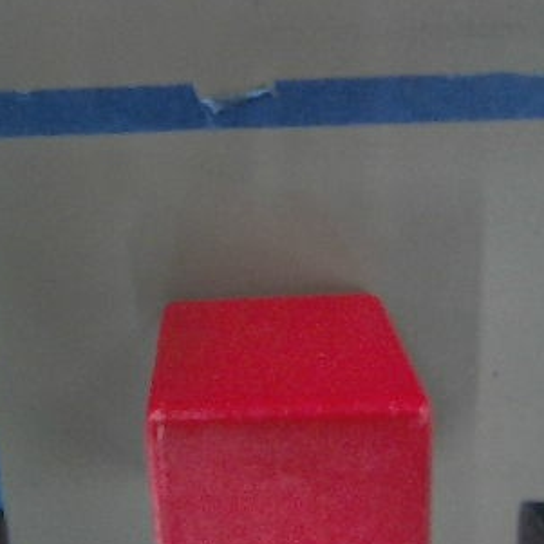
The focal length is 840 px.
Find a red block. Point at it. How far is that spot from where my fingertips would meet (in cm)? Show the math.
Where the fingertips would meet: at (255, 525), depth ≈ 16.0 cm
Red block: at (288, 416), depth ≈ 14.4 cm
Forward = object depth − fingertip depth = 14.4 − 16.0 = -1.6 cm
Right of the fingertips ≈ 0.4 cm
Down from the fingertips ≈ -2.5 cm
Total distance = √(forward² + right² + down²) = √((-1.6)² + 0.4² + (-2.5)²) = 3.0 cm
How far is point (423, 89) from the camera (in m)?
0.180
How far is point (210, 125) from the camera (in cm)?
18.4
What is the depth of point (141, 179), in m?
0.188
